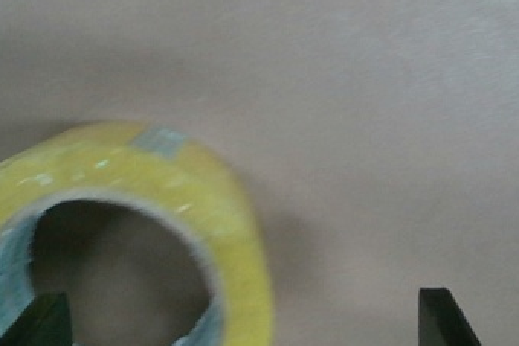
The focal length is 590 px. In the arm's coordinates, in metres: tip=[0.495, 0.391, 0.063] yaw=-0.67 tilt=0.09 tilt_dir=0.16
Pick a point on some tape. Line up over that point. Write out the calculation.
Tape: at (98, 284)
Spot straight below the gripper: (245, 278)
Error right in the picture ~ -0.055 m
Error up in the picture ~ -0.016 m
Picture right, in the arm's axes = (cos(yaw), sin(yaw)) = (cos(-0.67), sin(-0.67)) = (0.784, -0.621)
Picture up, in the arm's axes = (-sin(yaw), cos(yaw)) = (0.621, 0.784)
Move = error right * picture right + error up * picture up = -0.055 * (0.784, -0.621) + (-0.016) * (0.621, 0.784) = (-0.053, 0.022) m
Target = tip + move = (0.495, 0.391) + (-0.053, 0.022) = (0.442, 0.413) m
Length of the move = sqrt((-0.053)**2 + 0.022**2) = 0.057 m
Lined up to begin with (within 0.02 m)? 0.057 >= 0.02, so no
